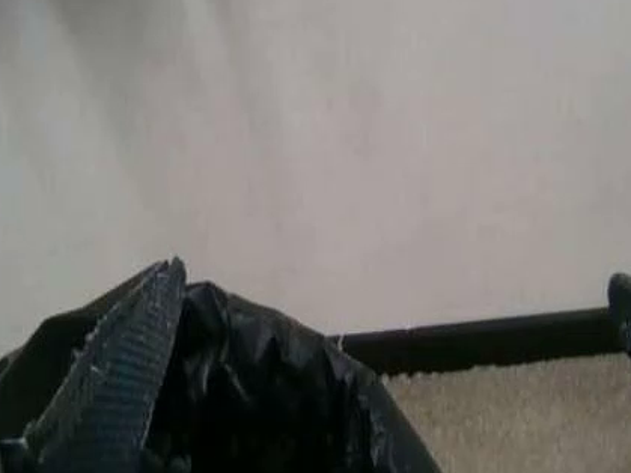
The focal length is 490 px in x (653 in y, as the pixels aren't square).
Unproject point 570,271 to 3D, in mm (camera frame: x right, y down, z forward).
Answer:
(275, 29, 517)

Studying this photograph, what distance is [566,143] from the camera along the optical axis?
1.483ft

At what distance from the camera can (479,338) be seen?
0.549 metres

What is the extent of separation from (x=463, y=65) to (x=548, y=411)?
0.989 feet

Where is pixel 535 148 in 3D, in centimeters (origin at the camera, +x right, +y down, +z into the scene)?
(20.6, -6.2, 45.4)

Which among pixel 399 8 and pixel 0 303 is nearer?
pixel 399 8

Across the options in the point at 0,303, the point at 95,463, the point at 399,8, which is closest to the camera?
the point at 95,463

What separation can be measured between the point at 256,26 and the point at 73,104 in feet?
0.553

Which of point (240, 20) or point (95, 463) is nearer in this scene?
point (95, 463)

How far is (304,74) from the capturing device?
0.422 metres

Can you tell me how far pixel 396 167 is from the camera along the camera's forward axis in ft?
1.513

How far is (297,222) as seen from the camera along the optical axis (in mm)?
485

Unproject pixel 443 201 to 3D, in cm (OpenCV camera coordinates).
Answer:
(12.5, -2.6, 47.7)

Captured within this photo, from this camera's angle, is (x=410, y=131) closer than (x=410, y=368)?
Yes

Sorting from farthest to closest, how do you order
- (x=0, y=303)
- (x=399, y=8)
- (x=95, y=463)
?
(x=0, y=303), (x=399, y=8), (x=95, y=463)

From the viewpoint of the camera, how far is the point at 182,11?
0.398m

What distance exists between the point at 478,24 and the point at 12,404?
0.408 meters

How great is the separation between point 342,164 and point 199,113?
0.133 metres

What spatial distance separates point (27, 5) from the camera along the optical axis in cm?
39.4

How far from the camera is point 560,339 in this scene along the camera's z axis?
1.803ft

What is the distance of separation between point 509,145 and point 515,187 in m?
0.037

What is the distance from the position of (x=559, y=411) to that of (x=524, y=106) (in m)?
0.257

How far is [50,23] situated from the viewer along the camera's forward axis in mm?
400
